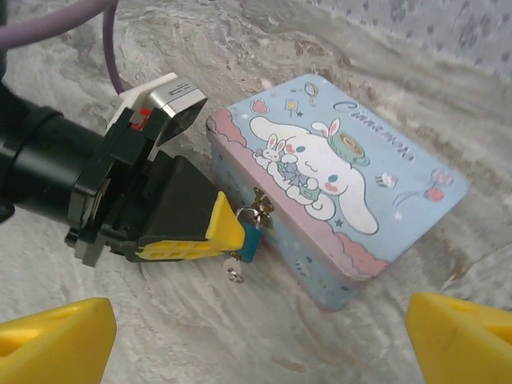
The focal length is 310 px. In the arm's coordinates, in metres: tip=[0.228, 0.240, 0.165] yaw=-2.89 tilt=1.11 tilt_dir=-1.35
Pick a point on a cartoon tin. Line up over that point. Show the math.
Cartoon tin: at (353, 185)
Going straight down, the gripper lands at: (249, 382)
Error right in the image: about 0.071 m
Error up in the image: about 0.111 m
Image right, in the arm's axes = (cos(yaw), sin(yaw)) = (cos(-2.89), sin(-2.89)) = (-0.969, -0.249)
Image up, in the arm's axes = (-sin(yaw), cos(yaw)) = (0.249, -0.969)
Move = error right * image right + error up * image up = 0.071 * (-0.969, -0.249) + 0.111 * (0.249, -0.969) = (-0.041, -0.125) m
Target = tip + move = (0.228, 0.240) + (-0.041, -0.125) = (0.187, 0.115) m
Distance to move = sqrt((-0.041)^2 + (-0.125)^2) = 0.132 m
Lined up before moving (within 0.02 m)? 0.132 >= 0.02, so no
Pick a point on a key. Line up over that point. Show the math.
Key: at (234, 271)
Going straight down, the gripper lands at: (249, 382)
Error right in the image: about -0.012 m
Error up in the image: about 0.069 m
Image right, in the arm's axes = (cos(yaw), sin(yaw)) = (cos(-2.89), sin(-2.89)) = (-0.969, -0.249)
Image up, in the arm's axes = (-sin(yaw), cos(yaw)) = (0.249, -0.969)
Move = error right * image right + error up * image up = -0.012 * (-0.969, -0.249) + 0.069 * (0.249, -0.969) = (0.029, -0.064) m
Target = tip + move = (0.228, 0.240) + (0.029, -0.064) = (0.257, 0.176) m
Distance to move = sqrt(0.029^2 + (-0.064)^2) = 0.070 m
Lined up before moving (within 0.02 m)? 0.070 >= 0.02, so no
